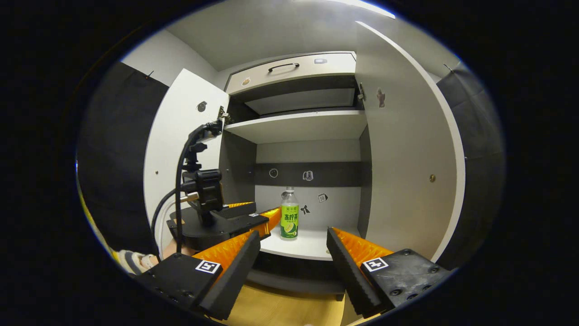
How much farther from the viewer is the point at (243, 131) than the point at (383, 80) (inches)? 14.0
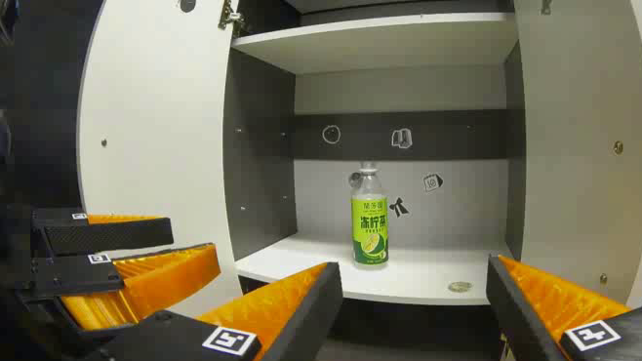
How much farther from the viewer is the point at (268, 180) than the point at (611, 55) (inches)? 21.7
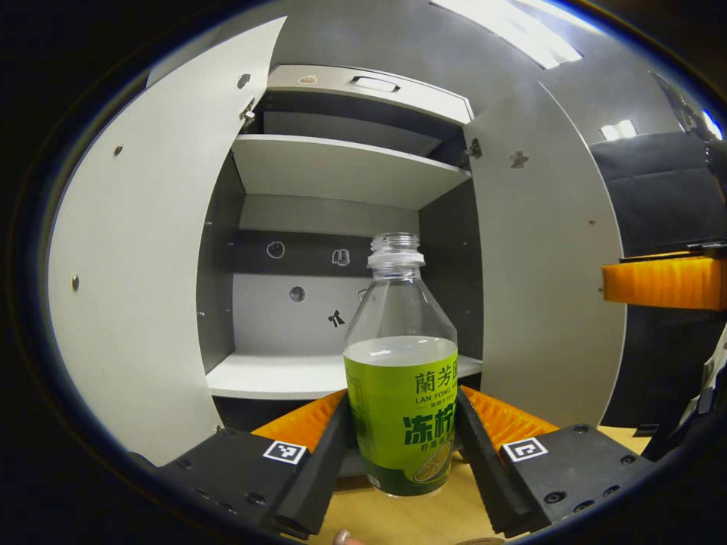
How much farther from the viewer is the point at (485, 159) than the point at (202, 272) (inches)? 2.1
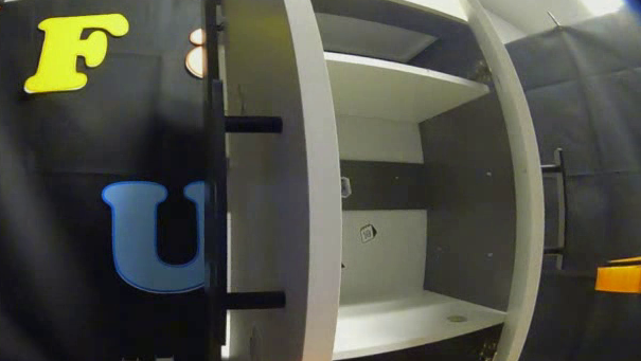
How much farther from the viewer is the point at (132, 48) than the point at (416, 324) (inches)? 12.3
